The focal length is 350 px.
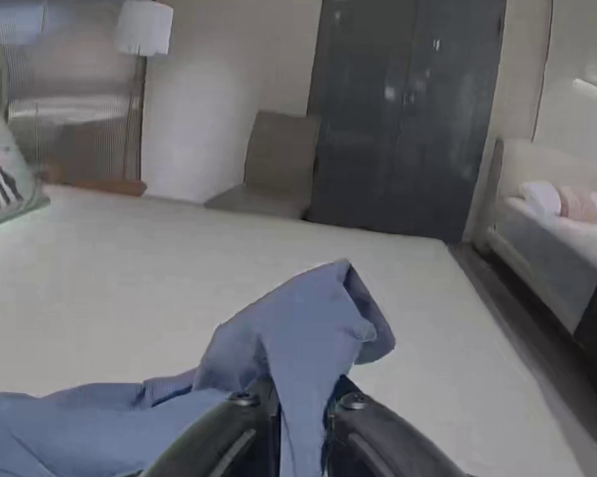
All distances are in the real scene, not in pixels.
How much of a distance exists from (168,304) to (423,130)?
2.445 metres

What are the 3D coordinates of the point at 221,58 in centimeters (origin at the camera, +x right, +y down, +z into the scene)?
(-60.6, -137.9, 245.2)

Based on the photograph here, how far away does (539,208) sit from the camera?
82.52 inches

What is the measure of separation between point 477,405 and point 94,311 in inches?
28.34

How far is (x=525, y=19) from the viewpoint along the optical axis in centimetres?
210.0

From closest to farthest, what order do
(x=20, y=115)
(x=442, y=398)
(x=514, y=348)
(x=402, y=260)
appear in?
(x=442, y=398), (x=514, y=348), (x=402, y=260), (x=20, y=115)

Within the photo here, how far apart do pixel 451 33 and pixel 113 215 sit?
261.6 centimetres

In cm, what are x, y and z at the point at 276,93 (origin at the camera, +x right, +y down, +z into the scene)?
(-17.2, -110.2, 253.4)

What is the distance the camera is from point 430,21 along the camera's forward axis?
7.315 feet

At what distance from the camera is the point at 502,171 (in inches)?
93.50

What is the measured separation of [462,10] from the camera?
2.160 metres

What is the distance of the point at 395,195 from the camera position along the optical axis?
276.0 cm

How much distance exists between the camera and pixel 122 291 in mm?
696

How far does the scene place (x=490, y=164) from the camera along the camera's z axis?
2568mm

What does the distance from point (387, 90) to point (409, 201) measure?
2.980ft

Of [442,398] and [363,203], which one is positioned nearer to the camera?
[442,398]

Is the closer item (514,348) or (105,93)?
(514,348)

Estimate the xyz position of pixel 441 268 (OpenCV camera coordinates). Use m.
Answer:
(0.434, 0.095, 1.017)

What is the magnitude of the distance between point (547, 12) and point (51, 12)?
3578mm

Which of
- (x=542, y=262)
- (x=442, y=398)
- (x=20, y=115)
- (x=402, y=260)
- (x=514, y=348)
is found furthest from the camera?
(x=542, y=262)

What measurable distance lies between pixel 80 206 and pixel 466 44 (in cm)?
275.5

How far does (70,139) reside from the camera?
1.888 meters

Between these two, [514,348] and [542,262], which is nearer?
[514,348]
